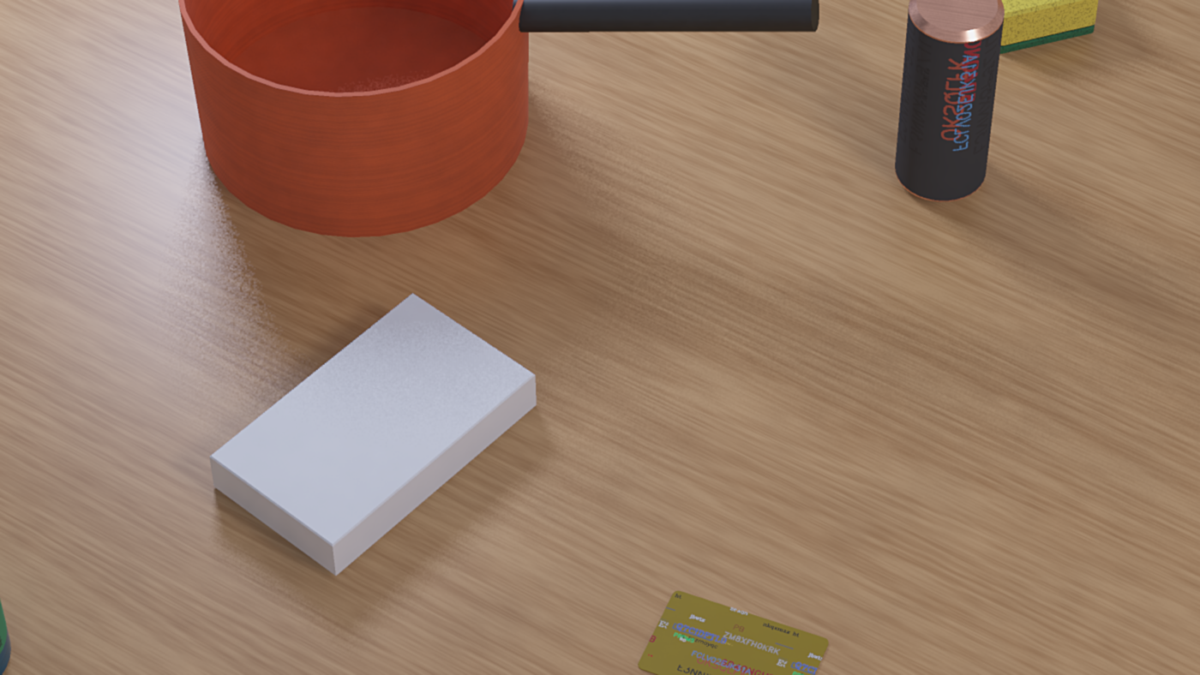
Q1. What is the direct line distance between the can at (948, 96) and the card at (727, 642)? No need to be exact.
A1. Approx. 1 foot

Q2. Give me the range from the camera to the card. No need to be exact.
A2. Approx. 5 feet

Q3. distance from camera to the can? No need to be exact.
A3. Approx. 6 feet

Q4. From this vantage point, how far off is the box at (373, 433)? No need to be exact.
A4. Approx. 6 feet

